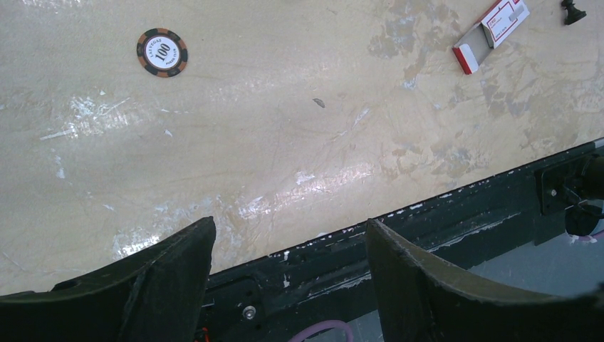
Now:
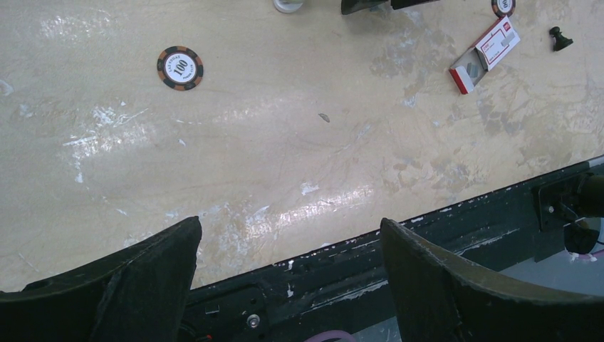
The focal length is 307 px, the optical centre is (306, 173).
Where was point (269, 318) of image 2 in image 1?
[265, 308]
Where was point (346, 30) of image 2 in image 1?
[342, 6]
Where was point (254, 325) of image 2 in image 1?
[250, 317]
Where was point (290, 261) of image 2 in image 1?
[286, 251]
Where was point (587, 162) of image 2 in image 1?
[593, 143]
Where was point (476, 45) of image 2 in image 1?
[482, 21]
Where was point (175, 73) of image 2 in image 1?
[157, 58]
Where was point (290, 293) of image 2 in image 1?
[287, 284]
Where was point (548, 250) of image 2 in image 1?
[548, 233]
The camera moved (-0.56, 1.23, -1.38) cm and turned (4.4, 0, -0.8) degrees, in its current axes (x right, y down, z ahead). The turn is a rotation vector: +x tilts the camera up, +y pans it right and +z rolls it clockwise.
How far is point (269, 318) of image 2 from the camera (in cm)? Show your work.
Same point in image 1: (265, 308)
Lens distortion: small
With the camera's turn undone = (265, 308) rotated by (-4.4, 0, 0.8) degrees = (261, 337)
Shift in y = 337 - 318 = 19 px
Pixels from centre = 337 - 173 = 164 px
Depth = (focal length · move down - pixels from centre · move ahead) / shift = (307 · 1.23 - 164 · (-1.38)) / 19 = (377.61 - (-226.32)) / 19 = 603.93 / 19 = 31.8 cm
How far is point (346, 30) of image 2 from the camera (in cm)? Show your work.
Same point in image 1: (342, 6)
Lens distortion: small
With the camera's turn undone = (342, 6) rotated by (-4.4, 0, 0.8) degrees = (343, 36)
Shift in y = 36 - 30 = 6 px, too small to triangulate
Estimated depth ≈ 33.2 cm
